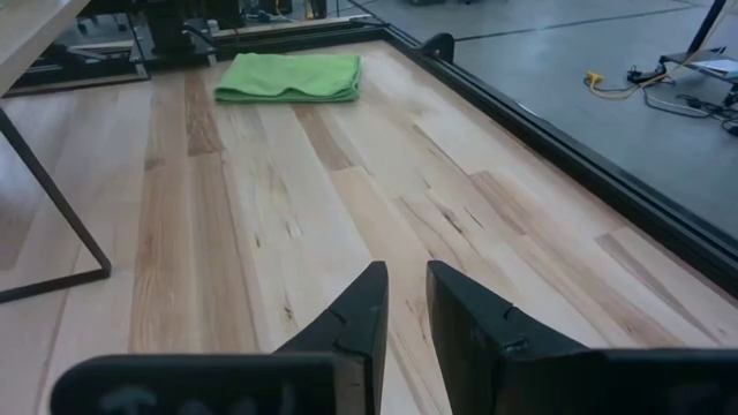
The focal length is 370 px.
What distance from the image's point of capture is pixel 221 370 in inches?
1.39

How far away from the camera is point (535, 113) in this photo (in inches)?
91.83

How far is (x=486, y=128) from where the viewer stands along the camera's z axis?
0.452 meters

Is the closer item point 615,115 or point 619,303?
point 619,303

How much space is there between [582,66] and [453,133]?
3065 mm

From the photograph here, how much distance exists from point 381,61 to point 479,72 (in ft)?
8.128

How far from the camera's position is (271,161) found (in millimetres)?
399

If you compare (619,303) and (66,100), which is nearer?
(619,303)

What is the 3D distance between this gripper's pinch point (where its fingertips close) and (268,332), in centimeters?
17.2

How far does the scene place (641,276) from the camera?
11.13 inches

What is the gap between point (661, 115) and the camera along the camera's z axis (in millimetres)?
2297

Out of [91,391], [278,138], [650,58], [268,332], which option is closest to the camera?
[91,391]

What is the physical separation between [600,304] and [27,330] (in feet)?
1.291

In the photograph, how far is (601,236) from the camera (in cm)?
31.5

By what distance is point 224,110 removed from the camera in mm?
490

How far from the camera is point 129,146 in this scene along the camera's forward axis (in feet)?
1.390

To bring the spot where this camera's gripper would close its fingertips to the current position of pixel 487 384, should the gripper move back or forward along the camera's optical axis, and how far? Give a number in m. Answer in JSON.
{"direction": "back", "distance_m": 0.046}

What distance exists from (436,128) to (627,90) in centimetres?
280.9

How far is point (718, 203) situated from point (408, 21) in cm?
306.0

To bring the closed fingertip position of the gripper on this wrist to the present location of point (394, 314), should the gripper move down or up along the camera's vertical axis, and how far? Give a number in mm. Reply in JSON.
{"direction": "down", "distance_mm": 54}

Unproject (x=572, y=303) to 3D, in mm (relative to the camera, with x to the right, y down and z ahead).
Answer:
(144, 67, 264)

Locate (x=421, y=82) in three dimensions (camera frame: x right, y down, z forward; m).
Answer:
(0.076, -0.189, 0.556)

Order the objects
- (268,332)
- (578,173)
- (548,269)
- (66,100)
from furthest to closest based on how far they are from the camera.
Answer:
(66,100) > (578,173) > (548,269) > (268,332)

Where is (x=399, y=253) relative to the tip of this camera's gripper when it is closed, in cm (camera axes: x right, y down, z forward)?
(1.3, 1.7, 19.2)

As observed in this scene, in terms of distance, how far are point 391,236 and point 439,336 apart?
0.226m

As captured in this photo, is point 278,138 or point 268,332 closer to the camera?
point 268,332

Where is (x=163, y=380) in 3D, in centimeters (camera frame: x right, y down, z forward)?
(-2.0, 1.7, 3.6)
